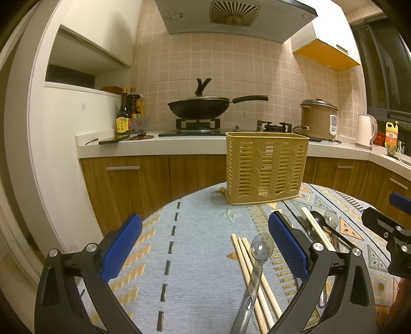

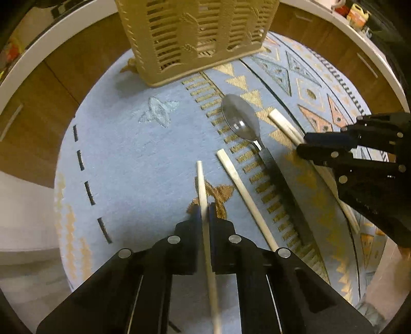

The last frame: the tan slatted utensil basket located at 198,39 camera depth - 118 mm.
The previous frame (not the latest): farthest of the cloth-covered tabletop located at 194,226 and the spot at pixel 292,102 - The spot at pixel 292,102.
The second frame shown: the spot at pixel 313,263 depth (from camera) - 119 mm.
